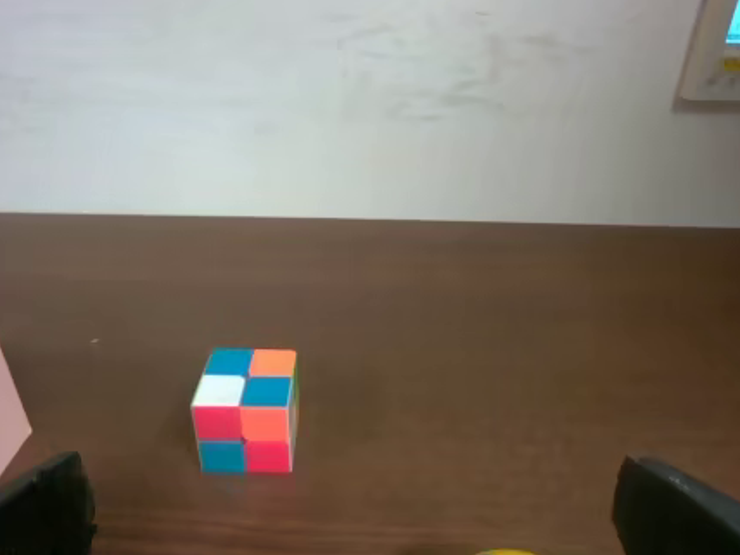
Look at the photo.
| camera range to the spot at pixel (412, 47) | 54.3 cm. |
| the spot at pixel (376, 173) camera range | 60.2 cm. |
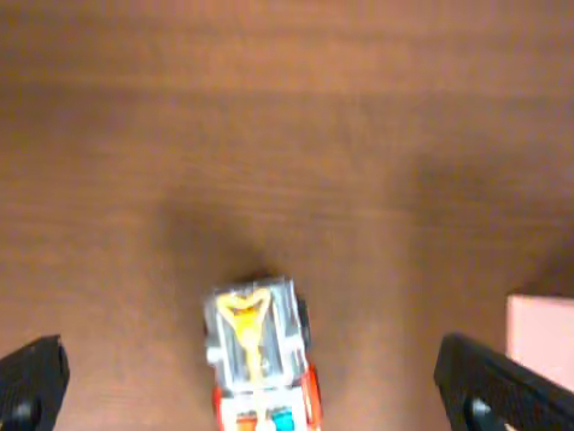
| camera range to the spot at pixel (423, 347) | 26.2 cm. |
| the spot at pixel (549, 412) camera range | 6.4 cm. |
